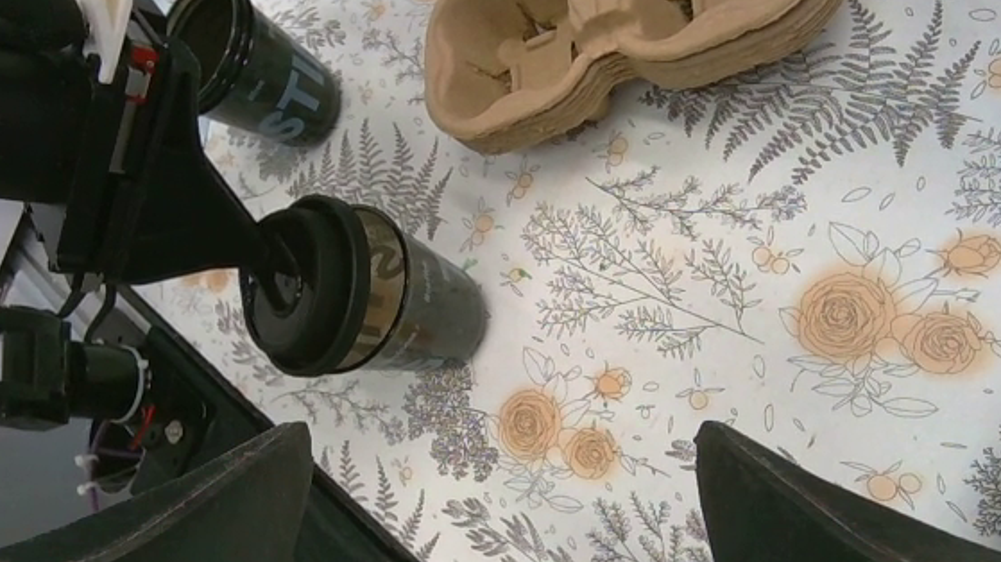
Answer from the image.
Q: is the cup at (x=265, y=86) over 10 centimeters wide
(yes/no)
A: No.
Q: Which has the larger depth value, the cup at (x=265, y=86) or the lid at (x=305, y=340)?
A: cup
